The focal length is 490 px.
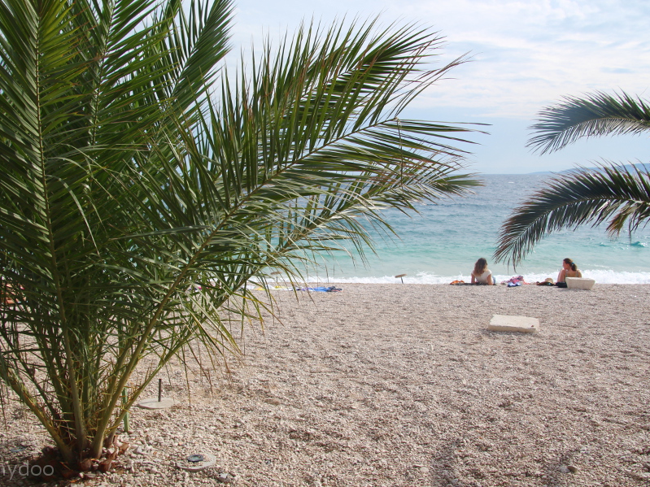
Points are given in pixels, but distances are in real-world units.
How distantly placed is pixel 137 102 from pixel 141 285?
3.40 ft

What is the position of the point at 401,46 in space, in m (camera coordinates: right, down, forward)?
(0.34, -0.88, 2.21)

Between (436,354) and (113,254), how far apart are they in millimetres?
3680

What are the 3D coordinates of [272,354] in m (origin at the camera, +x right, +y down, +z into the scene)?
(-0.54, 1.14, 5.02)

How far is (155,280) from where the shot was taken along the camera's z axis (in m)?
2.06

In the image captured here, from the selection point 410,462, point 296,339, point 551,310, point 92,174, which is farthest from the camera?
point 551,310

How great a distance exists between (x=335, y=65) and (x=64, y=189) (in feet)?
3.74

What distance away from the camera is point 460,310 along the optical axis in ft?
24.6

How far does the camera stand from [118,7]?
2.09 meters

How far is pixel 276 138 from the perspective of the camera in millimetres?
1808

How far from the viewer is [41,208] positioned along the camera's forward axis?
1.79 metres

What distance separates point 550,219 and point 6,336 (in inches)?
182

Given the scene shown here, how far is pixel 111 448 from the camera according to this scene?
2662 millimetres

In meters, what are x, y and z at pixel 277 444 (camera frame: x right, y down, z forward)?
(-0.30, 1.27, 3.08)

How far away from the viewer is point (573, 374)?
174 inches

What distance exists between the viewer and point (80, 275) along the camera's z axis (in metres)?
2.10

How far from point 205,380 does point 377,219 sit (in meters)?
2.78

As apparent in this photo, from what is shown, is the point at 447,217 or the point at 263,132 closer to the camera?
the point at 263,132

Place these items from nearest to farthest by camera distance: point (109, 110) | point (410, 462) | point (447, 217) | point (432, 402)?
1. point (109, 110)
2. point (410, 462)
3. point (432, 402)
4. point (447, 217)

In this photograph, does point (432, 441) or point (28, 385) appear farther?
point (28, 385)

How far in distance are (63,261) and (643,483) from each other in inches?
121

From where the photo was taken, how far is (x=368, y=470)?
9.22 ft

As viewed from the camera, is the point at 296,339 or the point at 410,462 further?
the point at 296,339
